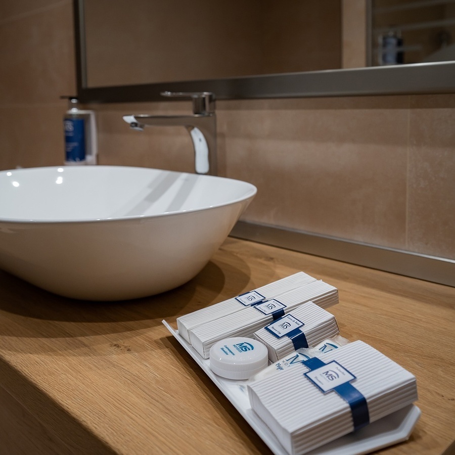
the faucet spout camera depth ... 50.2 in
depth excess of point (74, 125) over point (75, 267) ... 26.0 in
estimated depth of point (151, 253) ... 36.3 in
